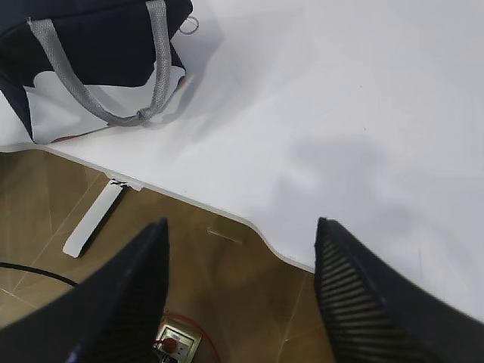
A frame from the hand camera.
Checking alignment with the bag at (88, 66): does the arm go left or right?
left
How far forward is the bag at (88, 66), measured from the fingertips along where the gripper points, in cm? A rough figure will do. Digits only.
31
